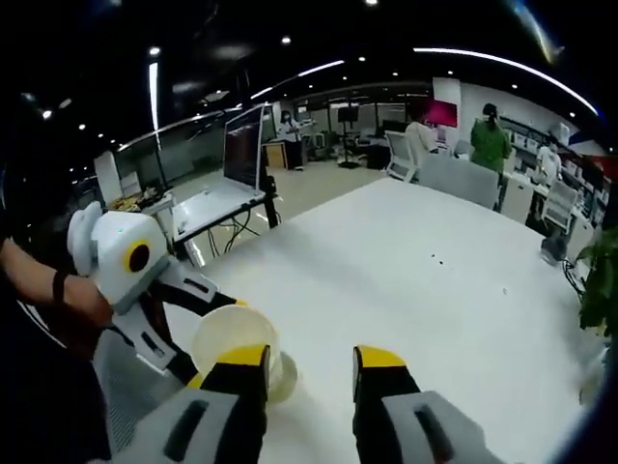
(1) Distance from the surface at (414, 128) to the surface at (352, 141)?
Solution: About 3222 millimetres.
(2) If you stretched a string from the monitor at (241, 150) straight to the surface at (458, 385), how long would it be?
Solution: About 756 millimetres.
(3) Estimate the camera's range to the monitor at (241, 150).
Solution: About 536 millimetres.
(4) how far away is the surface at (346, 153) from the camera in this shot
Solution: About 4216 millimetres.
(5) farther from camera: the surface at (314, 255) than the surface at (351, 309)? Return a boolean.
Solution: True
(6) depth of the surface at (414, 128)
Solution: About 1503 millimetres.
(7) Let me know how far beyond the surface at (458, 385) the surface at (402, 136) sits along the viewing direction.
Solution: About 1376 millimetres.
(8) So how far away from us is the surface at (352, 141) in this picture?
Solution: About 4382 millimetres.
